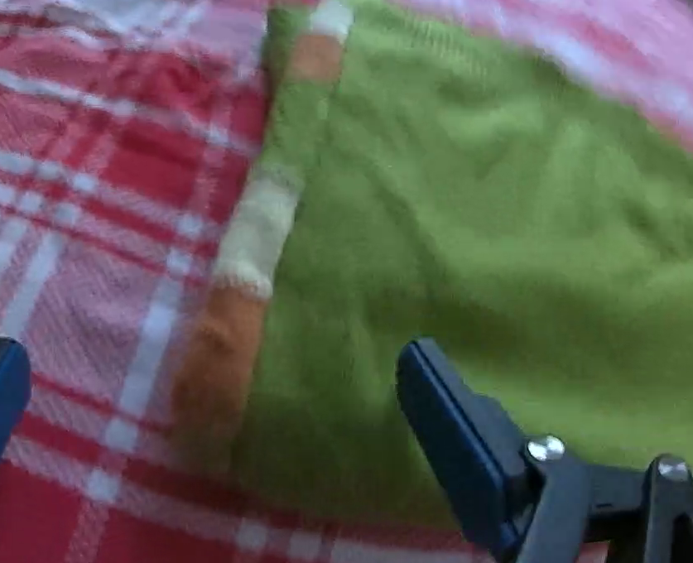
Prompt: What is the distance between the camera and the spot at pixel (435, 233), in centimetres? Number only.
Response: 15.2

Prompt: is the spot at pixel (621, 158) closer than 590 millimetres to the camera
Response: Yes.

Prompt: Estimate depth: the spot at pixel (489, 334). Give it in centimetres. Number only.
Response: 14.7

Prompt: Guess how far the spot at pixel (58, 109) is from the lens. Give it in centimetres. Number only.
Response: 15.1

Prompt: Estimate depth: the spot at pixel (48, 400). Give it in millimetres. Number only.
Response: 106

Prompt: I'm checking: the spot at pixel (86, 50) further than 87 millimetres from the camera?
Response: Yes.

